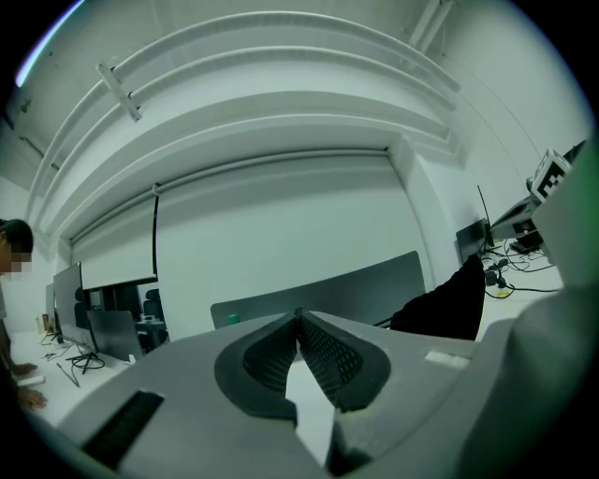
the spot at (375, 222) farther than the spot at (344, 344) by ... 732 millimetres.
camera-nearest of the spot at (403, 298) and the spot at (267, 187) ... The spot at (403, 298).
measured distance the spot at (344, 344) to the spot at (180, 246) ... 907 millimetres.
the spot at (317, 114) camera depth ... 708 millimetres.
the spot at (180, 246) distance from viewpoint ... 653 millimetres.
